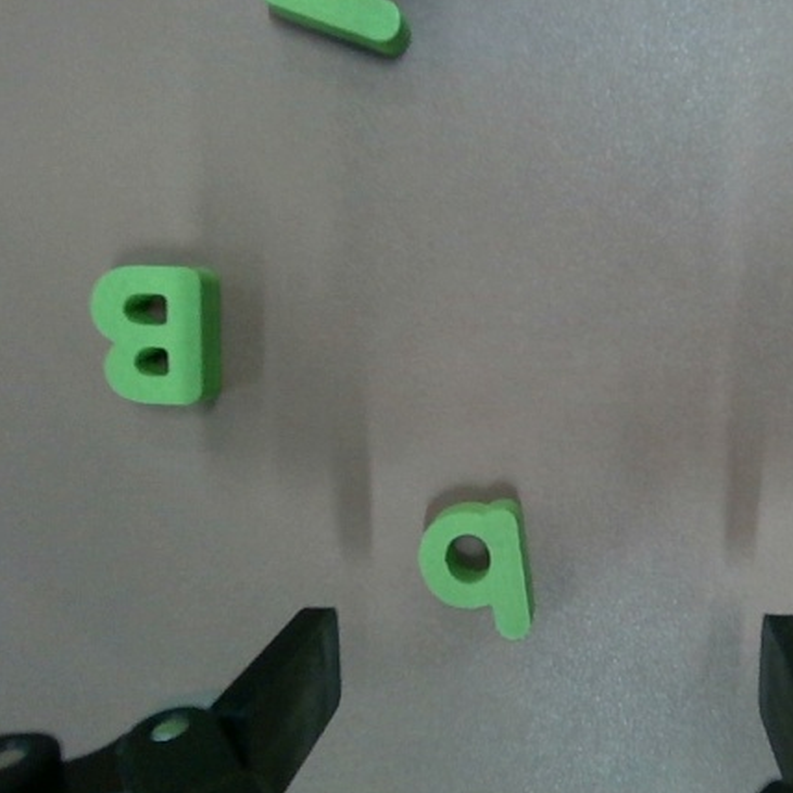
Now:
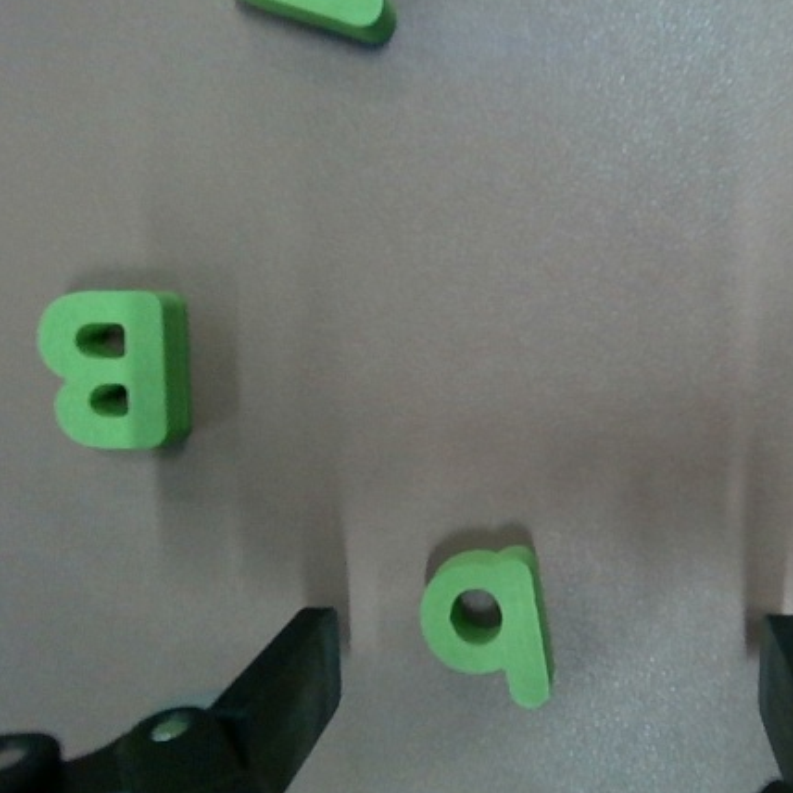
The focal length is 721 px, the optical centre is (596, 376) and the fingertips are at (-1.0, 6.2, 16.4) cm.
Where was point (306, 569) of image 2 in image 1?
[319, 515]
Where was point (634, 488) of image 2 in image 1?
[610, 451]
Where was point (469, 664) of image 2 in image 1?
[461, 600]
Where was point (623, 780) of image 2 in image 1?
[592, 707]
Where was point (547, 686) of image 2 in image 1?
[528, 623]
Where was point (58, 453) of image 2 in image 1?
[104, 406]
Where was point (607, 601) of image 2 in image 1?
[583, 550]
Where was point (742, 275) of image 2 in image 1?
[709, 267]
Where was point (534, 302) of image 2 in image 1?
[526, 287]
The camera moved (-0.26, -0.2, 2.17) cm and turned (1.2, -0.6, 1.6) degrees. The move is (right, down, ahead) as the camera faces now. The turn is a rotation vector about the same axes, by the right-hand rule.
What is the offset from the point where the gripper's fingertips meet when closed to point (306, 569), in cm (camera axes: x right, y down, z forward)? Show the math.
Same point in image 1: (319, 515)
Lens distortion: small
Corrected for the turn = (319, 515) rotated by (-1.2, 0.6, -1.6) degrees = (331, 538)
Shift in y = 538 − 569 = -31 px
Pixels from centre = 538 − 376 = 162 px
Depth = (focal length × move down − pixels from centre × move ahead) ÷ shift = (721 × (-0.2) − 162 × 2.17) ÷ (-31) = (-144.2 − 351.54) ÷ (-31) = -495.74 ÷ (-31) = 16.0 cm
Right of the camera = (x − centre x) × depth ÷ focal length = (306 − 596) × 16.0 ÷ 721 = -6.4 cm
Down from the camera = (y − centre y) × depth ÷ focal length = (569 − 376) × 16.0 ÷ 721 = 4.3 cm
From the fingertips = (right, down, depth) − fingertips = (-6.4, 4.3, 16.0) − (-1.0, 6.2, 16.4) = (-5.4, -1.9, -0.4) cm
Would the fingertips close on that exact spot? no
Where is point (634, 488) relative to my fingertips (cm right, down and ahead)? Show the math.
Same point in image 1: (610, 451)
Lens distortion: small
Corrected for the turn = (610, 451) rotated by (-1.2, 0.6, -1.6) degrees = (620, 466)
Shift in y = 466 − 488 = -22 px
Pixels from centre = 466 − 376 = 90 px
Depth = (focal length × move down − pixels from centre × move ahead) ÷ shift = (721 × (-0.2) − 90 × 2.17) ÷ (-22) = (-144.2 − 195.3) ÷ (-22) = -339.5 ÷ (-22) = 15.4 cm
Right of the camera = (x − centre x) × depth ÷ focal length = (634 − 596) × 15.4 ÷ 721 = 0.8 cm
Down from the camera = (y − centre y) × depth ÷ focal length = (488 − 376) × 15.4 ÷ 721 = 2.4 cm
From the fingertips = (right, down, depth) − fingertips = (0.8, 2.4, 15.4) − (-1.0, 6.2, 16.4) = (1.8, -3.8, -1.0) cm
Would the fingertips close on that exact spot? no
